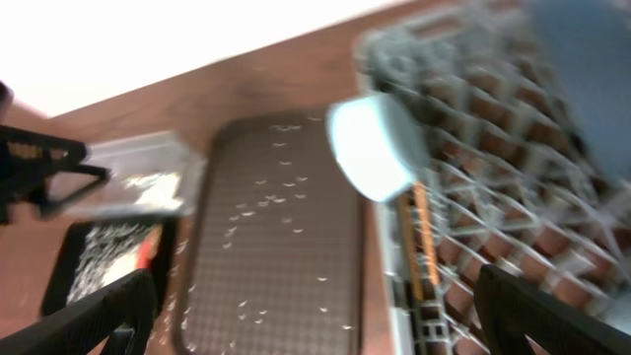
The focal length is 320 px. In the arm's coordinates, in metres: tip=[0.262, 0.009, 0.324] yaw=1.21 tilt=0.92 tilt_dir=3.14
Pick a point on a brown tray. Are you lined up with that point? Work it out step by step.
Brown tray: pixel (270, 301)
Where the gripper would land, going straight down: (429, 310)
Gap right in the picture ≈ -0.216 m
Gap up in the picture ≈ 0.012 m
Picture right, in the arm's axes = (cos(yaw), sin(yaw)) = (cos(1.21), sin(1.21)) = (0.353, 0.936)
Picture up, in the arm's axes = (-sin(yaw), cos(yaw)) = (-0.936, 0.353)
Move = gap right × picture right + gap up × picture up = -0.216 × (0.353, 0.936) + 0.012 × (-0.936, 0.353) = (-0.087, -0.198) m
New position = tip + move = (0.262, 0.009) + (-0.087, -0.198) = (0.175, -0.189) m
Length of the move = √((-0.087)² + (-0.198)²) = 0.216 m
Lined up (within 0.02 m)? 0.216 ≥ 0.02, so no
